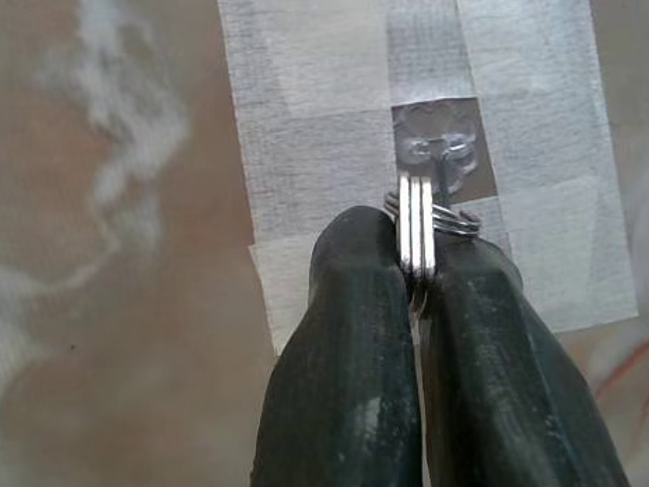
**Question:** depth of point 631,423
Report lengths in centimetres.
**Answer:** 16.5 centimetres

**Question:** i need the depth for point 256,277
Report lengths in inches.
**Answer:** 5.3 inches

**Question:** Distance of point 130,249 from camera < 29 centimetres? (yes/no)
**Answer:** Yes

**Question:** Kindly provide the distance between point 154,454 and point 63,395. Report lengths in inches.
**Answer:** 1.0 inches

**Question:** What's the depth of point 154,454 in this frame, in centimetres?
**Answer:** 14.1 centimetres

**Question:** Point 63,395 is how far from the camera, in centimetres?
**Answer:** 13.4 centimetres

